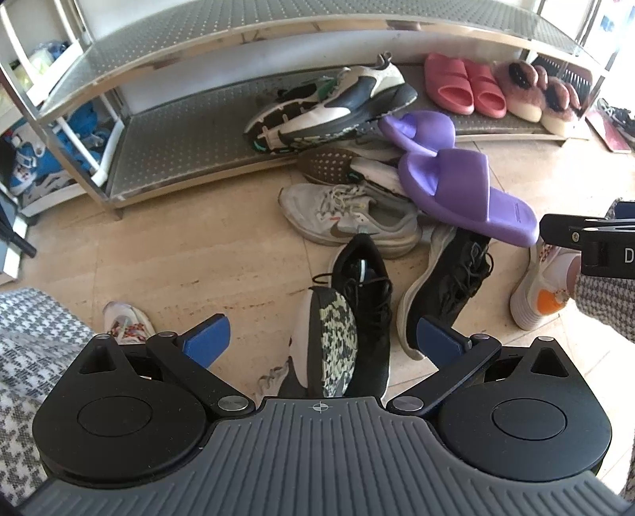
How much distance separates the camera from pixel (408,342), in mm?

Somewhere near 362 mm.

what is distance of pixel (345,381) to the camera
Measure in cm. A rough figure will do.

Depth: 34 cm.

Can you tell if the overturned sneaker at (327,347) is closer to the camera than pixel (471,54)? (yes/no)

Yes

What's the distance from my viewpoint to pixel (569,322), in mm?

It's about 432 mm away.

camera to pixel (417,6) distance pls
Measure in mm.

Roughly 344 mm.

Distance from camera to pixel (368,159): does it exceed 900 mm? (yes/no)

No

